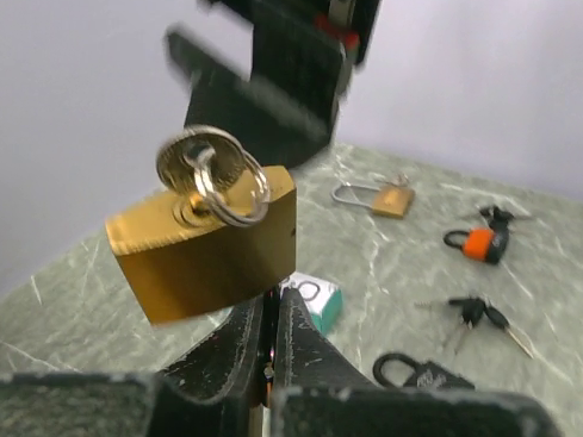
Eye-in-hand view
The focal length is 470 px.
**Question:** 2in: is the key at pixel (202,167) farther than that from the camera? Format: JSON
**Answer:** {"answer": true}

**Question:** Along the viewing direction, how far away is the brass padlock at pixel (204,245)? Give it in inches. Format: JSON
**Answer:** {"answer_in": 3.4}

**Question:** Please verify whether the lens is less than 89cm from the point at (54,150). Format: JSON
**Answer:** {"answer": true}

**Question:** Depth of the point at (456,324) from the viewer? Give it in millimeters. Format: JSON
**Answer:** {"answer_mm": 478}

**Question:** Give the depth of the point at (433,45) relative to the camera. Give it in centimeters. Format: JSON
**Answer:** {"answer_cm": 65.5}

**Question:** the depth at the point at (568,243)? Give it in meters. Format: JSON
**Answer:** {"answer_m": 0.546}

